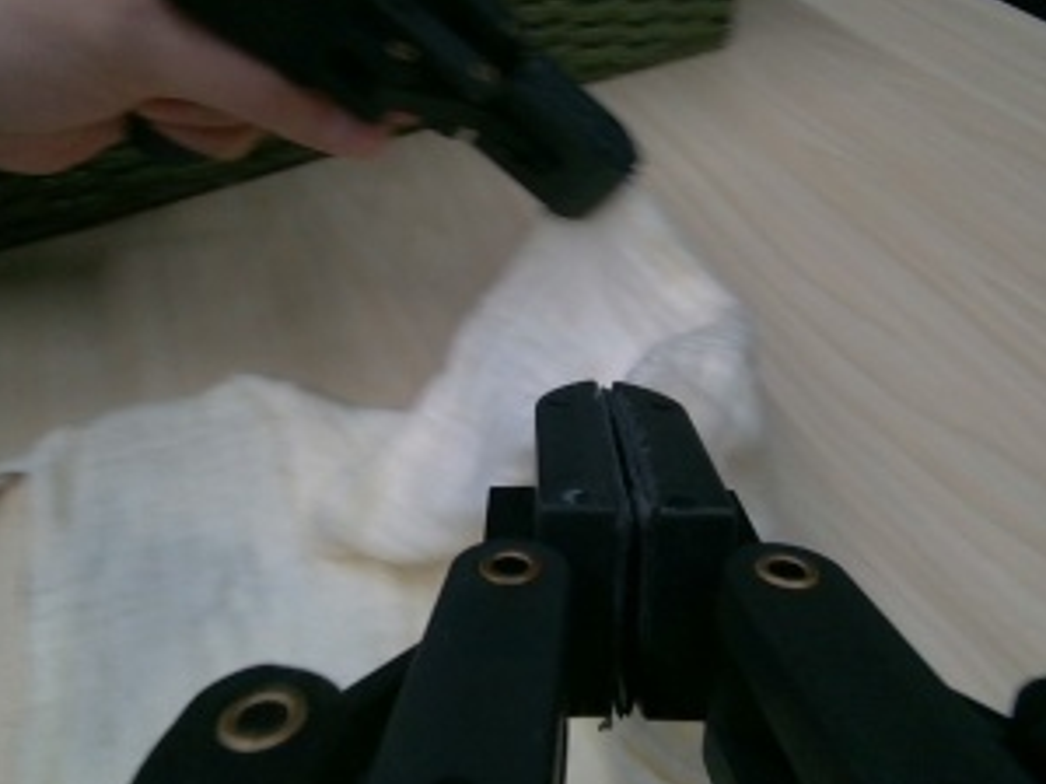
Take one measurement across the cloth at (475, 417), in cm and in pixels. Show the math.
Physical size: about 20.5 cm
Opposite edges: (31, 646), (722, 290)
Size in pixels = sqrt((722 - 31)^2 + (646 - 290)^2) = 777 px
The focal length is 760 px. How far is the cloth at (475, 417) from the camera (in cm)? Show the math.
Distance from the camera = focal length * physical size / size in pixels = 760 * 20.5 / 777 = 20.1 cm
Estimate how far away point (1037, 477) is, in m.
0.218
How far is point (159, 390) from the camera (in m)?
0.257
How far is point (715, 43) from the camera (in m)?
0.387
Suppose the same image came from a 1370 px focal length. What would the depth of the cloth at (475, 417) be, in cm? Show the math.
Distance from the camera = focal length * physical size / size in pixels = 1370 * 20.5 / 777 = 36.1 cm
